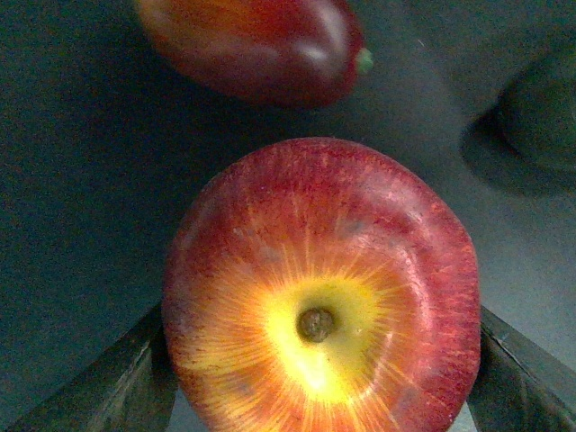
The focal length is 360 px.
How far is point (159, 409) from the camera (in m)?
0.08
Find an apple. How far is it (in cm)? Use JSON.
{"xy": [320, 303], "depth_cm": 6.8}
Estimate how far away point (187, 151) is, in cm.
17.8
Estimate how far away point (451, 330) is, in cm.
6.8
